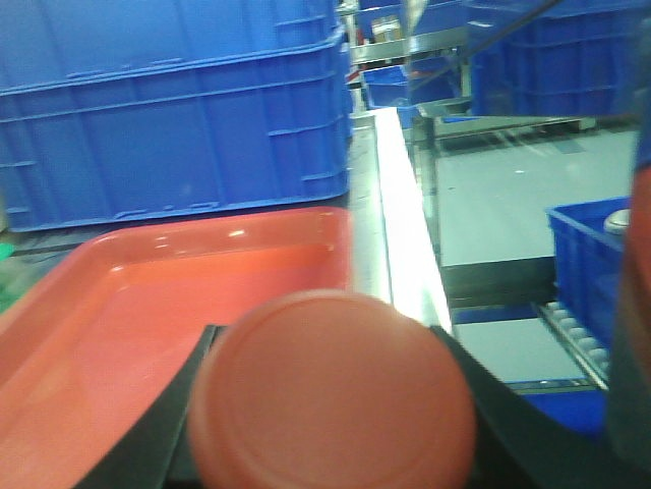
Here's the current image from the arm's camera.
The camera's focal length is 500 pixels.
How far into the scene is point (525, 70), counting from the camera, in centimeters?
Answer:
Approximately 66.6 cm
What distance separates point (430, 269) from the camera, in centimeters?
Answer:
Approximately 36.7 cm
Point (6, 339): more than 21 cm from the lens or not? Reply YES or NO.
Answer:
YES
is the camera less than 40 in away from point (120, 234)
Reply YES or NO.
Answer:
YES
